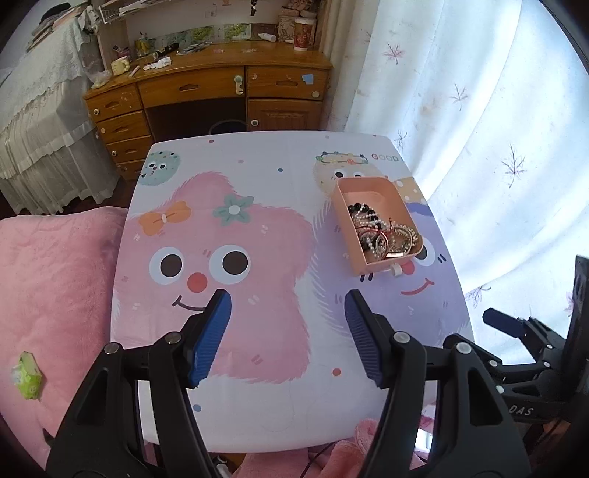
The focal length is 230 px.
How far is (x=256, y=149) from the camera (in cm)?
50.0

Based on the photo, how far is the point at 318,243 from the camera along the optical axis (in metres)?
0.390

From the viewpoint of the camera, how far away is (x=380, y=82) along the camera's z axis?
49.5cm

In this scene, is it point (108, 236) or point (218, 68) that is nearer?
point (108, 236)

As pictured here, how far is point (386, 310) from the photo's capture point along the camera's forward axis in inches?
13.19

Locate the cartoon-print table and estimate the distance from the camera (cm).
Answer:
[257,331], 30.6 cm

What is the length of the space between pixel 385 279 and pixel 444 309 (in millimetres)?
147

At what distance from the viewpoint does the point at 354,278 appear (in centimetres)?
36.0

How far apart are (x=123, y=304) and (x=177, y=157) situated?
13.85 inches

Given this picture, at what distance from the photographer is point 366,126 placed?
0.625 m

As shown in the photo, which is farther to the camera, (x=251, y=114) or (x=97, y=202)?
(x=97, y=202)

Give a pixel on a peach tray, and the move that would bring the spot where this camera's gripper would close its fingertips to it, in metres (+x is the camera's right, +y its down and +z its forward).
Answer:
[364,187], offset (0.158, -0.125, 0.316)

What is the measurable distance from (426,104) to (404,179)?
0.201 metres

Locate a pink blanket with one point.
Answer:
[48,279]

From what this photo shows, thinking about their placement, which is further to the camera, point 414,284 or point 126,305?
point 414,284

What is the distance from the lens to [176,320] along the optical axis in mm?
298

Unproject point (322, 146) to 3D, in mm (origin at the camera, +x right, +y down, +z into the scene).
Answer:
(83, -211, 527)

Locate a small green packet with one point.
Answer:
(27, 374)

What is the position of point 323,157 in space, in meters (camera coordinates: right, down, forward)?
(0.080, -0.171, 0.504)

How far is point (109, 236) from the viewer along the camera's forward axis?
1.687ft

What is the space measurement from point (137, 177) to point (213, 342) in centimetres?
148.6

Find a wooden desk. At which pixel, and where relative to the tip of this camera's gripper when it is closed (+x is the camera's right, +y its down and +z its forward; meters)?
(206,85), offset (-0.350, -0.657, 0.634)
